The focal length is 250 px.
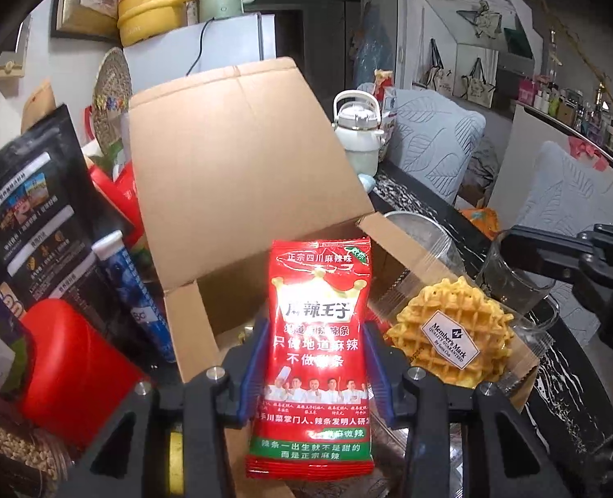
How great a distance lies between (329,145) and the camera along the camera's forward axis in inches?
10.57

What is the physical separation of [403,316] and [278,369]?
10.3 centimetres

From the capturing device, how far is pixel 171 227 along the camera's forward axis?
203 millimetres

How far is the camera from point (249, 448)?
0.266ft

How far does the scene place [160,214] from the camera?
201mm

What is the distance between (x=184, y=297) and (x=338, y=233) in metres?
0.163

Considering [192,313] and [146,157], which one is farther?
[146,157]

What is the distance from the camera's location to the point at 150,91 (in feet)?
0.723

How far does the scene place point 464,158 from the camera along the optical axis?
0.462m

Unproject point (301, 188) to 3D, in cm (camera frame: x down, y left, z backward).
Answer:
(-6.1, 0.6, -24.9)

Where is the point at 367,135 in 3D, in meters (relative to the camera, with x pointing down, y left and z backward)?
(-0.221, -0.116, -0.439)

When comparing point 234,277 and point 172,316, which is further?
point 234,277

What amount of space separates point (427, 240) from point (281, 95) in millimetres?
274

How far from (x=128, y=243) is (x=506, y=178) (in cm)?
190.4

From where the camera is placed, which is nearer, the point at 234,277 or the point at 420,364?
the point at 420,364

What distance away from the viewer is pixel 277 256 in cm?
14.2

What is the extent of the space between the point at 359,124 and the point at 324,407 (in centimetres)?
46.3

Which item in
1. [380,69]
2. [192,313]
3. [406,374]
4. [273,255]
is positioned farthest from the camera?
[380,69]

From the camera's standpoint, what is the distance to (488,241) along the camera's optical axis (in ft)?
1.202

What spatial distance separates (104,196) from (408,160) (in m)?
0.663

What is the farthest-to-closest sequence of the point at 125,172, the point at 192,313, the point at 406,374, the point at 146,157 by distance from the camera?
the point at 125,172, the point at 146,157, the point at 192,313, the point at 406,374

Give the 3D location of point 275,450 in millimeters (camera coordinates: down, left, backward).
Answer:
(83, 14, -78)

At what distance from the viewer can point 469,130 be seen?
42.5cm
